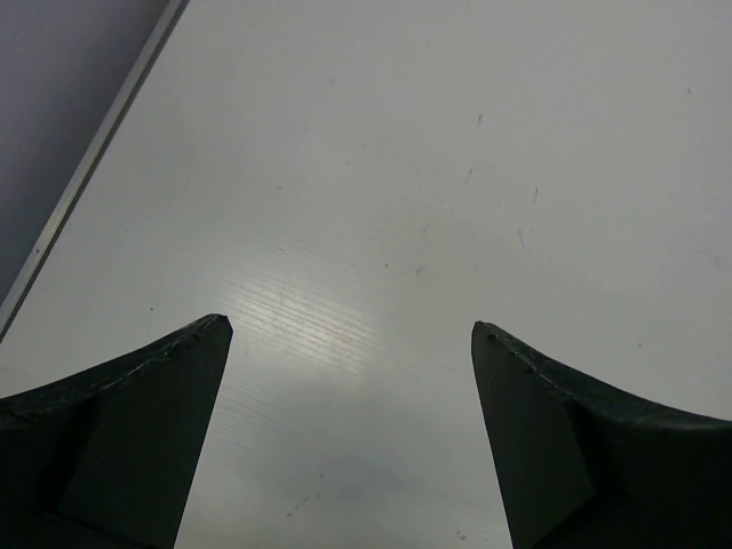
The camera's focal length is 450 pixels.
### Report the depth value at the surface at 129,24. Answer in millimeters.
roughly 429 mm

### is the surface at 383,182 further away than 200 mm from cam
yes

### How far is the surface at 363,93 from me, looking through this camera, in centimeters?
roughly 41.7 cm

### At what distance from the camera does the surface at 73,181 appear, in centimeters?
roughly 38.4 cm

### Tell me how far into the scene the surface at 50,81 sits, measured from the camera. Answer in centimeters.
roughly 37.2 cm

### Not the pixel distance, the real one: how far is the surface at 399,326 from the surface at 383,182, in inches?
roughly 5.1 in

